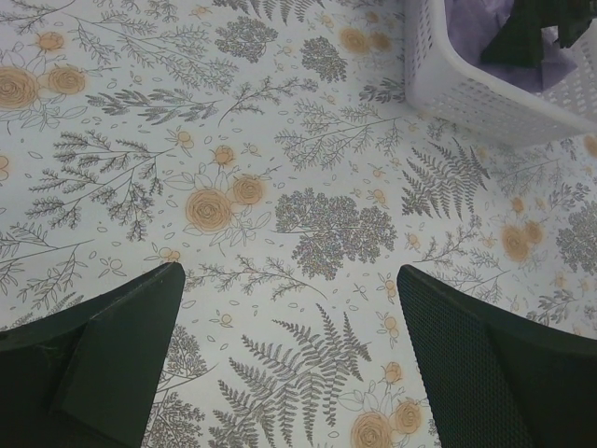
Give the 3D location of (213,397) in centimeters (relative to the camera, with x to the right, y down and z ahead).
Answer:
(-5.9, 12.7, 27.3)

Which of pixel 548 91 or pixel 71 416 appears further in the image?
pixel 548 91

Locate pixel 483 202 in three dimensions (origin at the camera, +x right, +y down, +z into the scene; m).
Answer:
(0.234, -0.031, 0.442)

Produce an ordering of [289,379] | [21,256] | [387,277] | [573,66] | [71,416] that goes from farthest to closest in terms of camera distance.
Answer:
[573,66] → [387,277] → [289,379] → [21,256] → [71,416]

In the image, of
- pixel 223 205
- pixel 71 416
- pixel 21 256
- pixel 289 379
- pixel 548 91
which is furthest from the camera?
pixel 548 91

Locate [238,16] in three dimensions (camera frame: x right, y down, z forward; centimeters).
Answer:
(-5.7, -22.7, 39.0)

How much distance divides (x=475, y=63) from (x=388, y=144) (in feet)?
0.617

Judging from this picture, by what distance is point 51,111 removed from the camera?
292 millimetres

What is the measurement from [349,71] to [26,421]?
1.428ft

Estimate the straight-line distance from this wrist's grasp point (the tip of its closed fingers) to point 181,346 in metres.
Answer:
0.167

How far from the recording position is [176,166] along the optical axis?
0.316 metres

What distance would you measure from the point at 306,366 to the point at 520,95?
12.78 inches

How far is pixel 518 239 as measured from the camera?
0.445 metres

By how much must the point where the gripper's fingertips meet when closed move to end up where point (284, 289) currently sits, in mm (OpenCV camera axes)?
(-5, 36, 168)

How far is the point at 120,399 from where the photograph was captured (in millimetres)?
98

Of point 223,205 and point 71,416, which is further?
point 223,205

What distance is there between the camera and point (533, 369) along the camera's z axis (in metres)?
0.065

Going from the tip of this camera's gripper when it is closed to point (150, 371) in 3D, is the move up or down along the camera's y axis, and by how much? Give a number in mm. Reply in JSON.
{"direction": "down", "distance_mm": 28}

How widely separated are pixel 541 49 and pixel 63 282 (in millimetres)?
529

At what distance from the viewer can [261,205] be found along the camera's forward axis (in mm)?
334

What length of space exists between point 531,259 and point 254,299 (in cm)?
35.3

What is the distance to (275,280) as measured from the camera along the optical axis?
1.042 ft

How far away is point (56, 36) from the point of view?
311mm

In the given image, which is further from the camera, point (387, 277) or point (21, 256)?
point (387, 277)

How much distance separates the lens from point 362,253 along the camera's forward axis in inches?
14.08

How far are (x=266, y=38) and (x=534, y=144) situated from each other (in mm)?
360

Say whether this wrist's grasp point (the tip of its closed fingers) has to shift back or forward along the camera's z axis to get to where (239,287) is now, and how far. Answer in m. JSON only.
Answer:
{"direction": "forward", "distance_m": 0.155}
